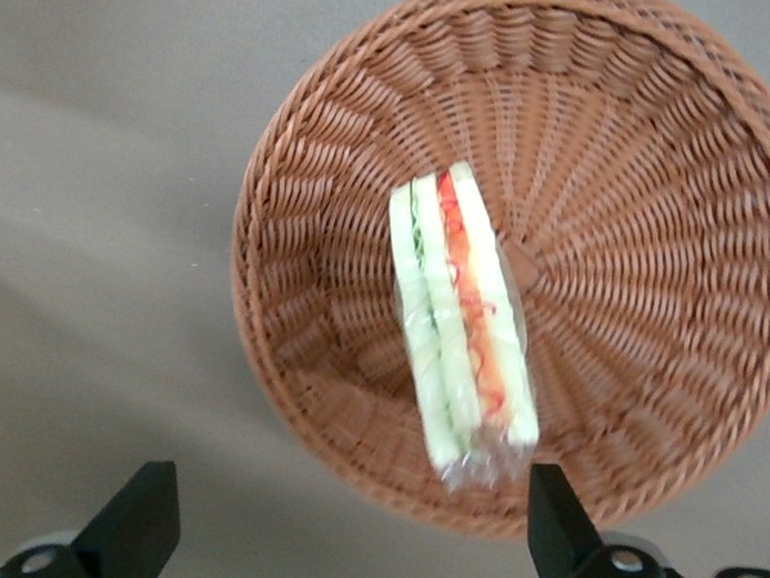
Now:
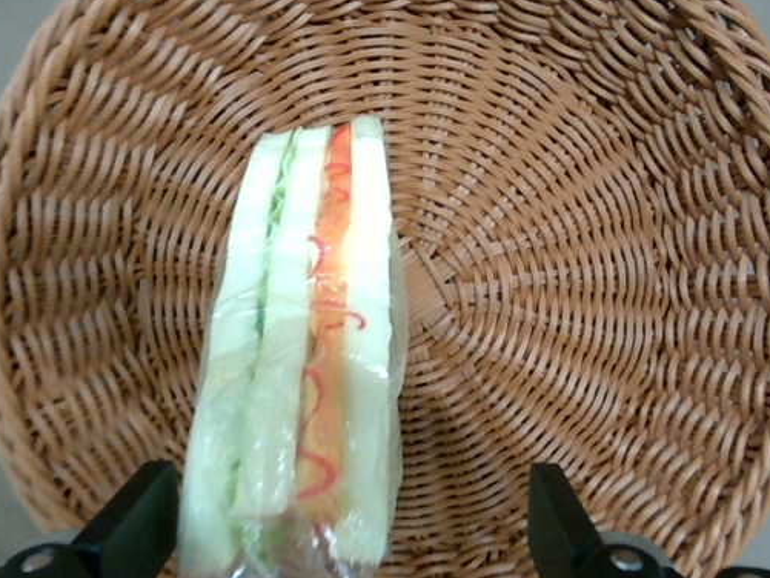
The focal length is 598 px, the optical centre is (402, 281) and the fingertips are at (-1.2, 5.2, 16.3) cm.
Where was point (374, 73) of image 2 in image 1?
[454, 125]
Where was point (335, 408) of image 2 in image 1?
[492, 363]
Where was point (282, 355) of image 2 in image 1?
[454, 342]
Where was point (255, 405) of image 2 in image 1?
[449, 372]
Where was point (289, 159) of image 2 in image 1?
[415, 206]
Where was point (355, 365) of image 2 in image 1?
[497, 336]
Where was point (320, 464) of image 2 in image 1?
[492, 396]
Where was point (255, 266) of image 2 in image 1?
[419, 288]
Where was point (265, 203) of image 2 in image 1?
[410, 243]
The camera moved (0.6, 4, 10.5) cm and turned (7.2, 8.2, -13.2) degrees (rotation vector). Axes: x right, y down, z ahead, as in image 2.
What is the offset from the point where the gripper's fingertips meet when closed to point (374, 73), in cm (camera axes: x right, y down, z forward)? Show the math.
Same point in image 1: (454, 125)
Lens distortion: small
With the camera's turn undone = (454, 125) rotated by (-7.2, -8.2, 13.2) degrees = (393, 209)
Shift in y = 209 - 73 = 136 px
Pixels from centre = 209 - 281 = -72 px
Depth = (focal length · move down - pixels from centre · move ahead) / shift = (598 · 4 - (-72) · 10.5) / 136 = (2392 - (-756)) / 136 = 3148 / 136 = 23.1 cm
Right of the camera = (x - centre x) · depth / focal length = (374 - 402) · 23.1 / 598 = -1.1 cm
Down from the camera = (y - centre y) · depth / focal length = (73 - 281) · 23.1 / 598 = -8.0 cm
From the fingertips = (right, down, depth) - fingertips = (-1.1, -8.0, 23.1) - (-1.2, 5.2, 16.3) = (0.1, -13.2, 6.8) cm
Would the fingertips close on that exact spot? no
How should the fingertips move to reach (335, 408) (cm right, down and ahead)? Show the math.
Same point in image 1: (492, 363)
Lens distortion: small
With the camera's turn undone = (492, 363) rotated by (-7.2, -8.2, 13.2) degrees = (377, 449)
Shift in x = 377 - 335 = 42 px
Pixels from centre = 377 - 402 = -25 px
Depth = (focal length · move right - pixels from centre · move ahead) / shift = (598 · 0.6 - (-25) · 10.5) / 42 = (358.8 - (-262.5)) / 42 = 621.3 / 42 = 14.8 cm
Right of the camera = (x - centre x) · depth / focal length = (335 - 402) · 14.8 / 598 = -1.7 cm
Down from the camera = (y - centre y) · depth / focal length = (408 - 281) · 14.8 / 598 = 3.1 cm
From the fingertips = (right, down, depth) - fingertips = (-1.7, 3.1, 14.8) - (-1.2, 5.2, 16.3) = (-0.5, -2.1, -1.5) cm
Would the fingertips close on that exact spot? no
